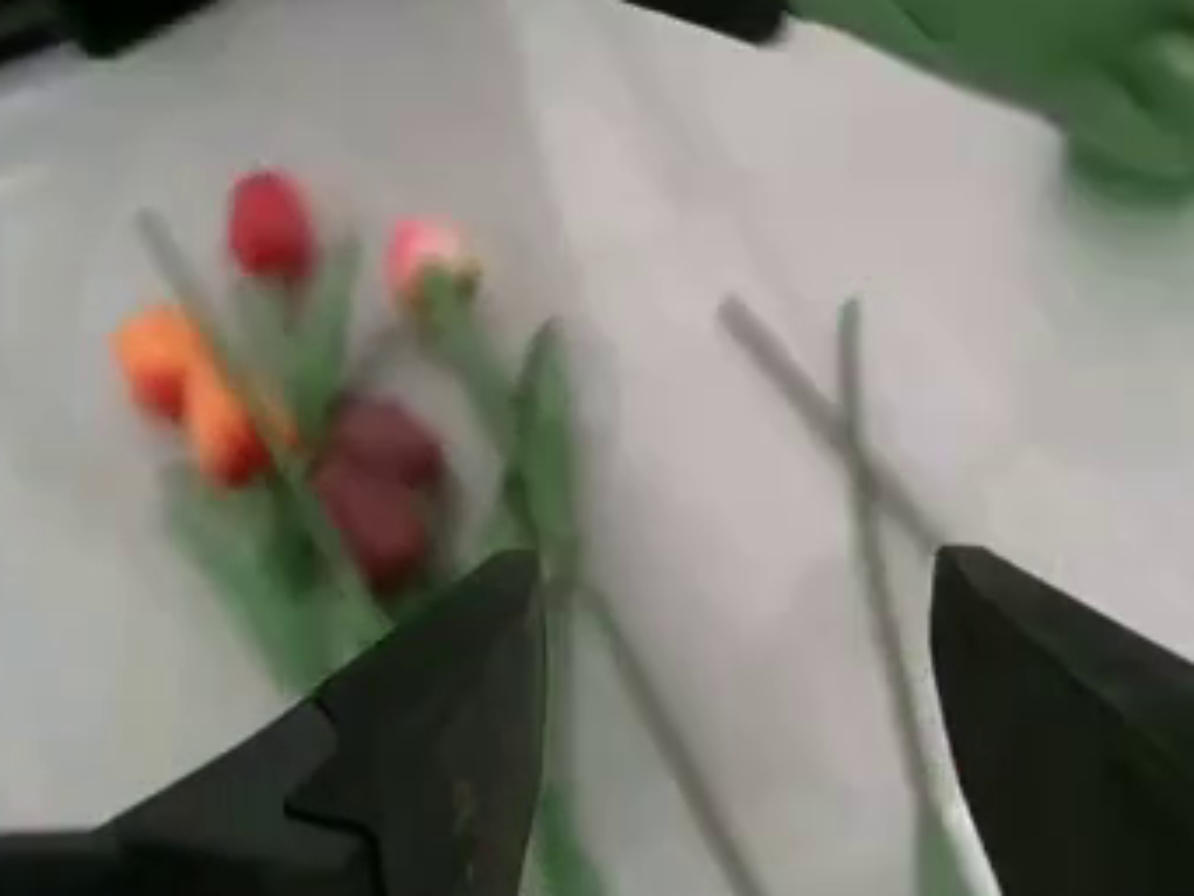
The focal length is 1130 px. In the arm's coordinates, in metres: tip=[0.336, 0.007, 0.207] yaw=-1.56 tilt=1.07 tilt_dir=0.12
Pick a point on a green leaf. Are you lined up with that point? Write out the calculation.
Green leaf: at (327, 302)
Going straight down, the gripper lands: below the image
Gap right in the image: about -0.169 m
Gap up in the image: about 0.257 m
Image right, in the arm's axes = (cos(yaw), sin(yaw)) = (cos(-1.56), sin(-1.56)) = (0.011, -1.000)
Image up, in the arm's axes = (-sin(yaw), cos(yaw)) = (1.000, 0.011)
Move = gap right * image right + gap up * image up = -0.169 * (0.011, -1.000) + 0.257 * (1.000, 0.011) = (0.255, 0.172) m
New position = tip + move = (0.336, 0.007) + (0.255, 0.172) = (0.591, 0.179) m
Distance to move = sqrt(0.255^2 + 0.172^2) = 0.308 m
Lined up (within 0.02 m)? 0.308 >= 0.02, so no
